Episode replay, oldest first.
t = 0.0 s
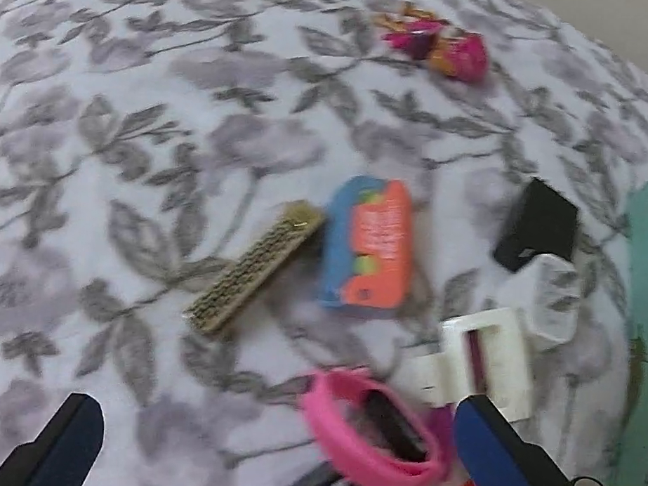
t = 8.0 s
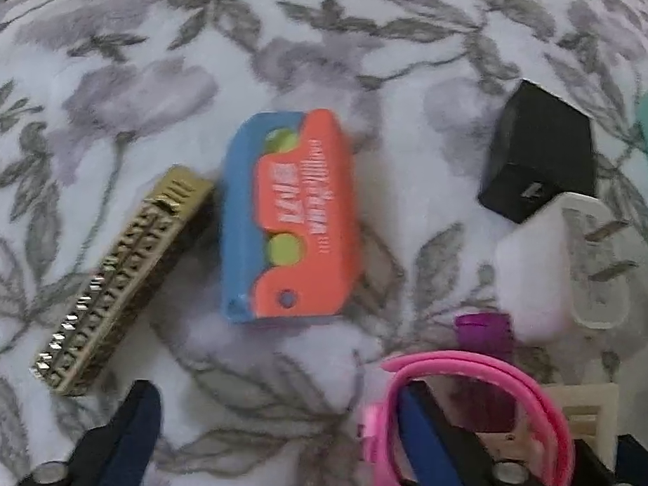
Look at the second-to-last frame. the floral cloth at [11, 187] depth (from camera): 237 mm.
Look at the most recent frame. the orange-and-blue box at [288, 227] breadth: 43 mm.
